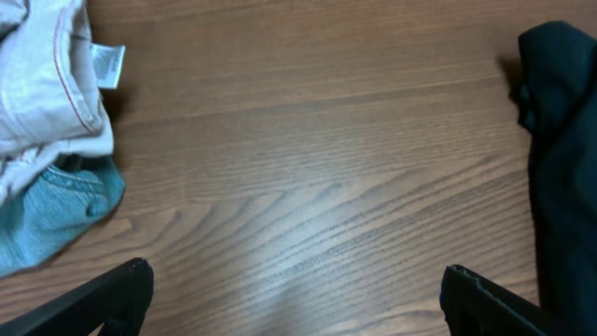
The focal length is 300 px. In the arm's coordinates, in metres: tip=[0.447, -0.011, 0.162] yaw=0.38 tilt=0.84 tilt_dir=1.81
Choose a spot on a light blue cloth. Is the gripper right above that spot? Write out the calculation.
Light blue cloth: pixel (71, 197)
Going straight down, the gripper lands at: (266, 282)
Error right in the image ~ -0.134 m
Error up in the image ~ 0.050 m
Image right, in the arm's axes = (cos(yaw), sin(yaw)) = (cos(0.38), sin(0.38)) = (0.929, 0.371)
Image up, in the arm's axes = (-sin(yaw), cos(yaw)) = (-0.371, 0.929)
Move = error right * image right + error up * image up = -0.134 * (0.929, 0.371) + 0.050 * (-0.371, 0.929) = (-0.143, -0.003) m
Goal = tip + move = (0.447, -0.011) + (-0.143, -0.003) = (0.304, -0.014) m
Distance to move = sqrt((-0.143)**2 + (-0.003)**2) = 0.143 m
Lined up (within 0.02 m)? 0.143 >= 0.02, so no
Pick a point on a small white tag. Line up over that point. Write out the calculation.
Small white tag: pixel (106, 55)
Going straight down, the gripper lands at: (266, 282)
Error right in the image ~ -0.133 m
Error up in the image ~ 0.162 m
Image right, in the arm's axes = (cos(yaw), sin(yaw)) = (cos(0.38), sin(0.38)) = (0.929, 0.371)
Image up, in the arm's axes = (-sin(yaw), cos(yaw)) = (-0.371, 0.929)
Move = error right * image right + error up * image up = -0.133 * (0.929, 0.371) + 0.162 * (-0.371, 0.929) = (-0.184, 0.101) m
Goal = tip + move = (0.447, -0.011) + (-0.184, 0.101) = (0.263, 0.090) m
Distance to move = sqrt((-0.184)**2 + 0.101**2) = 0.210 m
Lined up to begin with (within 0.02 m)? 0.210 >= 0.02, so no
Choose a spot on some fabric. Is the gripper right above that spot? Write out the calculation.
Fabric: pixel (558, 49)
Going straight down, the gripper lands at: (266, 282)
Error right in the image ~ 0.292 m
Error up in the image ~ 0.229 m
Image right, in the arm's axes = (cos(yaw), sin(yaw)) = (cos(0.38), sin(0.38)) = (0.929, 0.371)
Image up, in the arm's axes = (-sin(yaw), cos(yaw)) = (-0.371, 0.929)
Move = error right * image right + error up * image up = 0.292 * (0.929, 0.371) + 0.229 * (-0.371, 0.929) = (0.186, 0.321) m
Goal = tip + move = (0.447, -0.011) + (0.186, 0.321) = (0.633, 0.310) m
Distance to move = sqrt(0.186**2 + 0.321**2) = 0.371 m
Lined up (within 0.02 m)? 0.371 >= 0.02, so no
